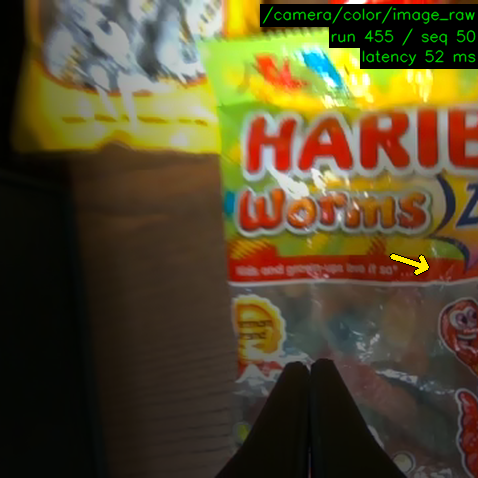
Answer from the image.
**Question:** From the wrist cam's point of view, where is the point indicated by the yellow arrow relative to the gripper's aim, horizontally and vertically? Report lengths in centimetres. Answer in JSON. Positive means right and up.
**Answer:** {"right_cm": 4.1, "up_cm": 0.3}

